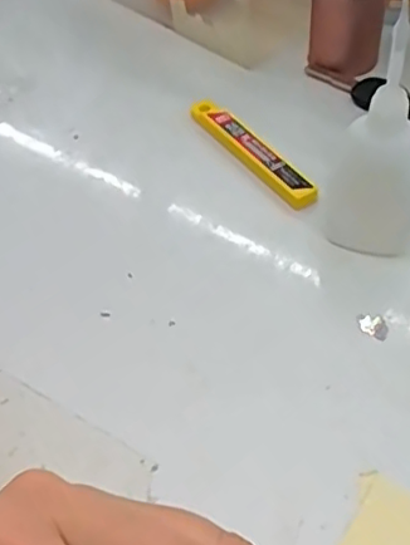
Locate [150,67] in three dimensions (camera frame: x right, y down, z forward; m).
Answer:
(-0.036, -0.135, 0.473)

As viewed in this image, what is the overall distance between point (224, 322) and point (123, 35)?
265 mm

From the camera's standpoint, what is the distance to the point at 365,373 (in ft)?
0.988

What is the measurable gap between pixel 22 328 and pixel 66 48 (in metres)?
0.242

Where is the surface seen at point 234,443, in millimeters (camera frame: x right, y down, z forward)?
(12, 70, 284)

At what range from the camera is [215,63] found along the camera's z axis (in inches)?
18.58

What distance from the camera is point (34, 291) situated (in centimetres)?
34.1

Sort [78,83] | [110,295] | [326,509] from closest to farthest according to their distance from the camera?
[326,509], [110,295], [78,83]

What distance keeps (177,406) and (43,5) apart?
363mm

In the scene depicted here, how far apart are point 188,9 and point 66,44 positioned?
0.089 m

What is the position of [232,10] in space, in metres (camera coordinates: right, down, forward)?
(0.017, -0.161, 0.442)

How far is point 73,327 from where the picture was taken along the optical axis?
1.060 feet

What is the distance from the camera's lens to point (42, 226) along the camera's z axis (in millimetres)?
366

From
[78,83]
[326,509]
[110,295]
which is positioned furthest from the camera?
[78,83]

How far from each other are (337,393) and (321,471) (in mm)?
37

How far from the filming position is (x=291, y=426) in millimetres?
286

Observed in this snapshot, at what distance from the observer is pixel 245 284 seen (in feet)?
1.089

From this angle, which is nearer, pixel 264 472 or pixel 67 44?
pixel 264 472

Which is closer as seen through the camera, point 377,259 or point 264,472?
point 264,472

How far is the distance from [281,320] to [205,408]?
5.5cm

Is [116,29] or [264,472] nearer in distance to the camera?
[264,472]

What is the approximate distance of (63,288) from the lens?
338 millimetres

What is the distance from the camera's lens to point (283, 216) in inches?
14.53
